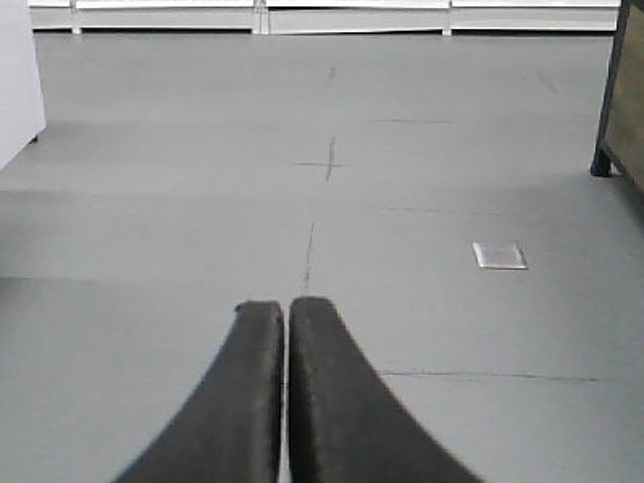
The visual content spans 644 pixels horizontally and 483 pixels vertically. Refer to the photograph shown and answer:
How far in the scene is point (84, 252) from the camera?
2.030 metres

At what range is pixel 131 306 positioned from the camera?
1827 mm

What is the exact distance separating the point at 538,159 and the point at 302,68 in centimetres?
124.2

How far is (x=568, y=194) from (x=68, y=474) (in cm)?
158.3

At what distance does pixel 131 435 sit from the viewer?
4.842 feet

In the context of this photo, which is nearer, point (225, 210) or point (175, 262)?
point (175, 262)

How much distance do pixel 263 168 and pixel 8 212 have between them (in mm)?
766

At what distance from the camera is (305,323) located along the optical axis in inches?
4.35

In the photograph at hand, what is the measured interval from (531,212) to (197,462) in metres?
2.255

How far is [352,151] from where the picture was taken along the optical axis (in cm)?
262.8

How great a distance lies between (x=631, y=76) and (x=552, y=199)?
15.67 inches

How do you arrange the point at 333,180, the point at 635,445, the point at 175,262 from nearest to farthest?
the point at 635,445, the point at 175,262, the point at 333,180

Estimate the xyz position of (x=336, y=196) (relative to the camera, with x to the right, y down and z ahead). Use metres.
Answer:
(0.041, -0.131, 2.331)

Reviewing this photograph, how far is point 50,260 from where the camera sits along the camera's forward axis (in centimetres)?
199.7

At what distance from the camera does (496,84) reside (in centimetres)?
322.9

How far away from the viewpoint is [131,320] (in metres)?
1.778

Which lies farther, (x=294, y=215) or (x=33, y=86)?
(x=294, y=215)

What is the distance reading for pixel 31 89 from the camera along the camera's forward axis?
1811mm

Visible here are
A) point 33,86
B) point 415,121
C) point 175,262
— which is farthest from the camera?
point 415,121

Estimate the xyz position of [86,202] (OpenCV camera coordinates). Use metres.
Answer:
(-0.679, -0.110, 2.272)

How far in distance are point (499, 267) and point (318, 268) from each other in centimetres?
44.0

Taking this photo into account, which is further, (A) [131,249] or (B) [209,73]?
(B) [209,73]

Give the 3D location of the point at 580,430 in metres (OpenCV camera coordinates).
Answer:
(0.461, 0.336, 1.519)
